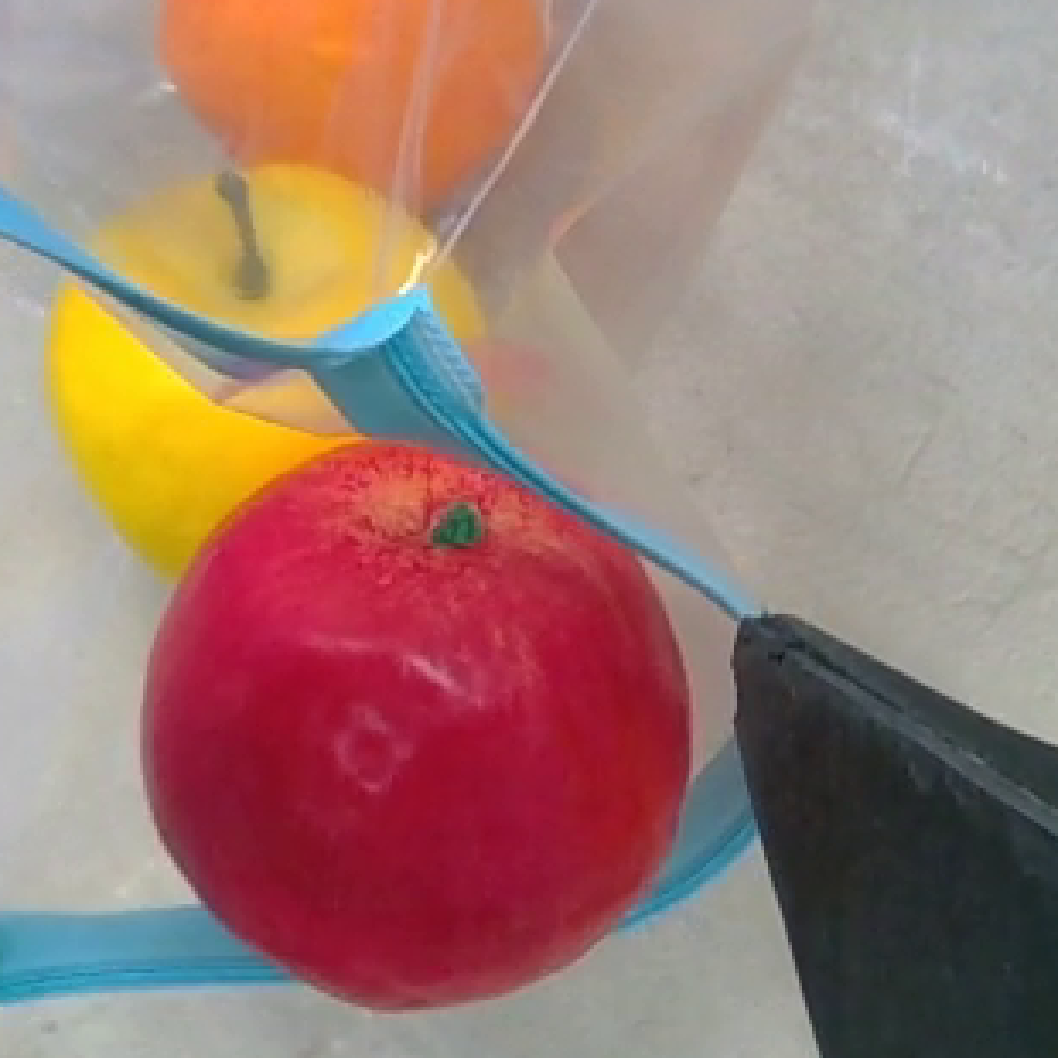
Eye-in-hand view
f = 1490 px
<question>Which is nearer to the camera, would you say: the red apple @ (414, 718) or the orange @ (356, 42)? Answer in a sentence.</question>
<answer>Between the red apple @ (414, 718) and the orange @ (356, 42), the one more in the foreground is the red apple.</answer>
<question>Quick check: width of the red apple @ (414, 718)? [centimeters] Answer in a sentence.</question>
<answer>Edge to edge, the red apple @ (414, 718) spans 7.1 centimetres.</answer>
